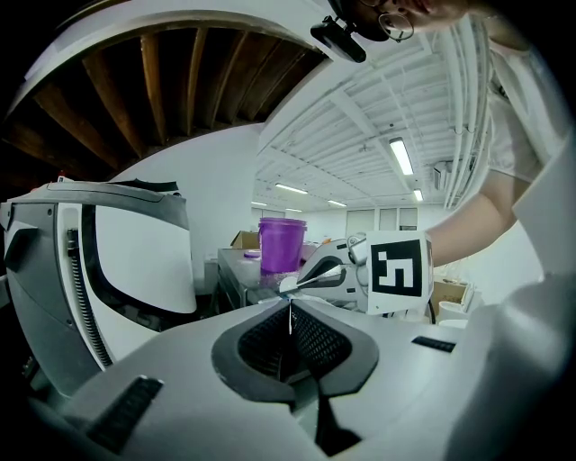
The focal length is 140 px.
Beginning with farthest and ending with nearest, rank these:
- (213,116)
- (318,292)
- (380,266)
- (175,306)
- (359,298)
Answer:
(213,116) → (175,306) → (318,292) → (359,298) → (380,266)

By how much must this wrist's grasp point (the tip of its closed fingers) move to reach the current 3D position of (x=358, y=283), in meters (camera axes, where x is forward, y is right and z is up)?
(0.048, 0.083, -0.014)

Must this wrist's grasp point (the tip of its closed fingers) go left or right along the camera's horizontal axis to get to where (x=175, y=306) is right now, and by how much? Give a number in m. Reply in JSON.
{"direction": "left", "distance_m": 0.337}

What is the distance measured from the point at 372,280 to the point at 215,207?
177.4 cm

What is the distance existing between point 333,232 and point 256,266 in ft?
16.988

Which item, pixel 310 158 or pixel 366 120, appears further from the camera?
pixel 310 158

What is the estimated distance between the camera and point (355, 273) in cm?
16.3

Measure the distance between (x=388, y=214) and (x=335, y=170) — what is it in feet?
10.859

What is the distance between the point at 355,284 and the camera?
0.527 ft

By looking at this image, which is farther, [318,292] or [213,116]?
[213,116]

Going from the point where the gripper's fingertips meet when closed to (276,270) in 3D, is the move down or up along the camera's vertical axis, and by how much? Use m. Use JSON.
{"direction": "down", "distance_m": 0.068}

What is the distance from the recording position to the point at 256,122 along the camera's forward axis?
61.68 inches

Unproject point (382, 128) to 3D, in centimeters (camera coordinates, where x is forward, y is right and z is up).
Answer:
(152.8, 144.8, 157.8)

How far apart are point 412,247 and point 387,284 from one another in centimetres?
4.2

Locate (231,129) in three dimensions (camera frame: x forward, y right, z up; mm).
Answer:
(1458, -738, 1339)

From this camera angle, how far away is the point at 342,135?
1.932 metres

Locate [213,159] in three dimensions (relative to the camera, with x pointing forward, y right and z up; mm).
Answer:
(1420, -904, 870)

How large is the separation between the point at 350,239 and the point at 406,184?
4.217 m

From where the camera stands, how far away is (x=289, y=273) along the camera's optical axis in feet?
1.337

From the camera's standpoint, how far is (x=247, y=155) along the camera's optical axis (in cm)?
171.5

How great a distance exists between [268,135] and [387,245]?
227.8 cm

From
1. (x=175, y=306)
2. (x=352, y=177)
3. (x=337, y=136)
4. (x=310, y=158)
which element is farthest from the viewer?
(x=352, y=177)

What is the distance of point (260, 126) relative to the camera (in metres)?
1.720

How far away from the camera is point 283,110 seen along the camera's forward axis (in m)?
1.299

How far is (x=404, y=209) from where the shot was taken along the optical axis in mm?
4426

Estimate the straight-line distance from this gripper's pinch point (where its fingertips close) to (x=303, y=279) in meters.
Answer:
0.111
